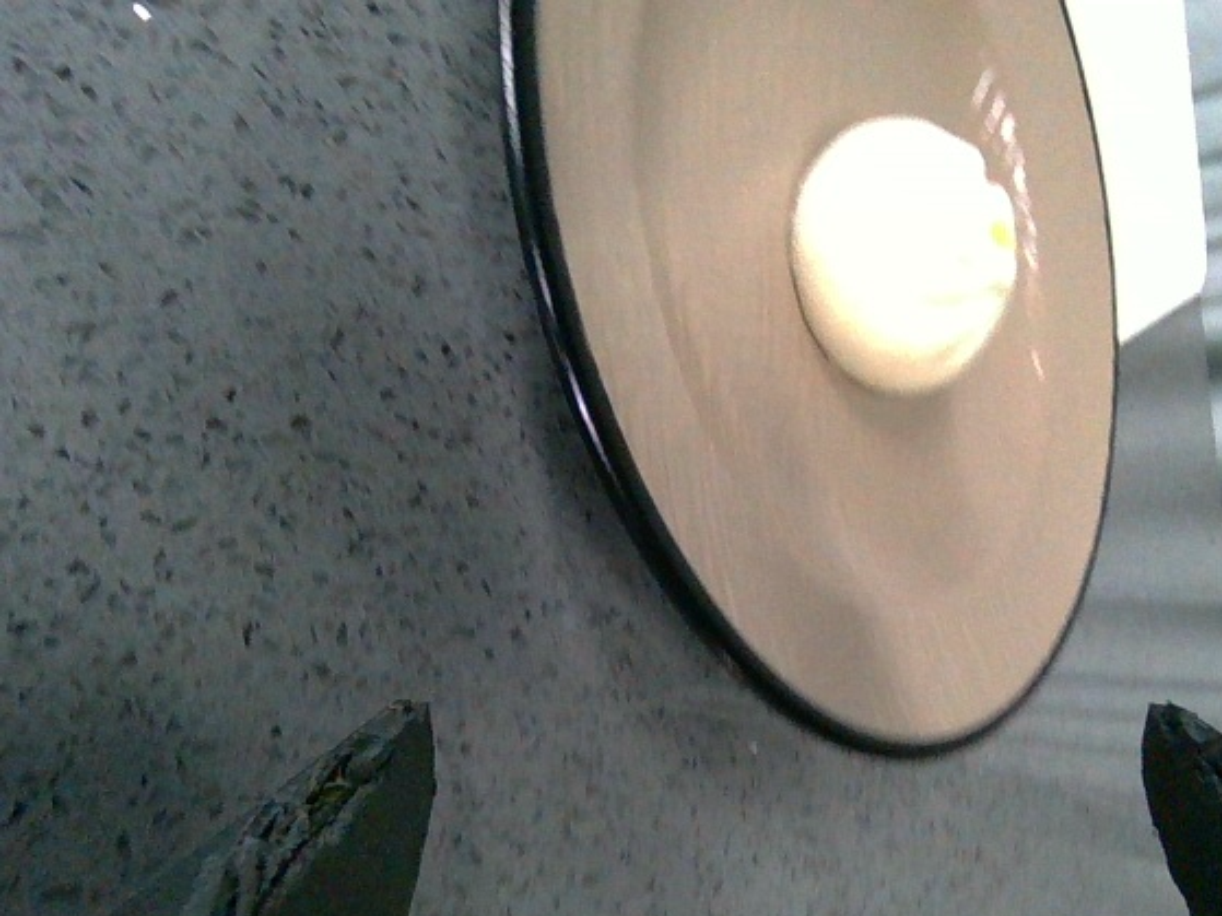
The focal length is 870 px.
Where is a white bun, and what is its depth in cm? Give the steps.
Pixel: (906, 256)
Endpoints: (905, 116), (905, 394)
Apparent size = 394 − 116 = 278 px
Actual size ≈ 5.8 cm
Depth = focal length × actual size / apparent size = 870 × 5.8 / 278 = 18.2 cm
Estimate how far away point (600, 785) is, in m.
0.175
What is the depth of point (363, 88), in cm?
14.2
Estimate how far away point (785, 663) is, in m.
0.141
